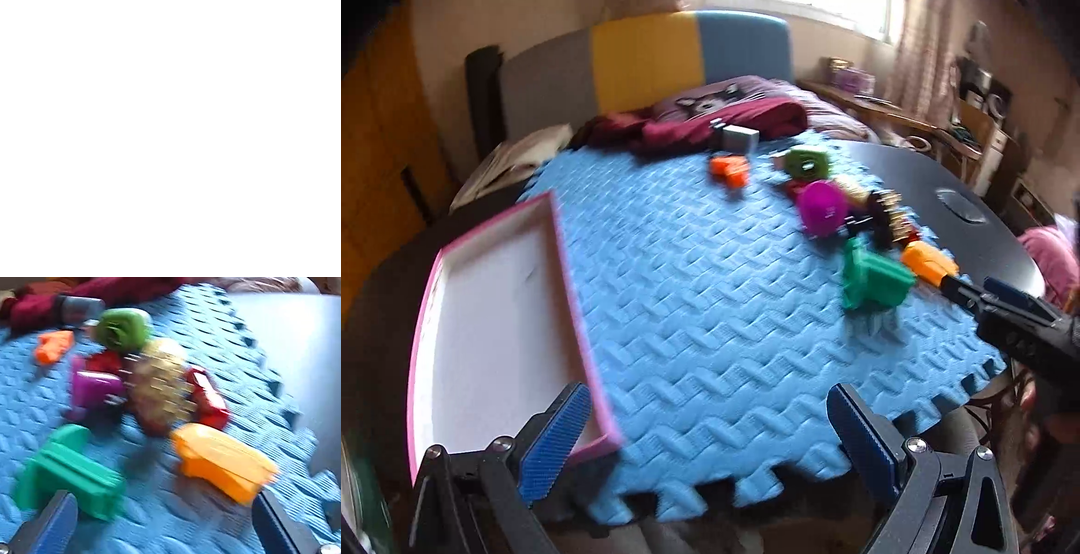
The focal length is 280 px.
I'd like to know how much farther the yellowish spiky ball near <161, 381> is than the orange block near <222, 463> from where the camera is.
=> The yellowish spiky ball near <161, 381> is 1.0 inches farther back.
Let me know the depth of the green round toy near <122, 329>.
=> Around 11.2 inches.
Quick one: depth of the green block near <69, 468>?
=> I'd say 6.4 inches.
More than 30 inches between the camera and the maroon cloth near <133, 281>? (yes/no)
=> no
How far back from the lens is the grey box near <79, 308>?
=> The grey box near <79, 308> sits about 14.1 inches away.
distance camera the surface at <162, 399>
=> 7.7 inches or so.
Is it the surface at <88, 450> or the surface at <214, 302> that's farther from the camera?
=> The surface at <214, 302> is deeper.
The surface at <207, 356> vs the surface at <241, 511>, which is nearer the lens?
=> It's the surface at <241, 511>.
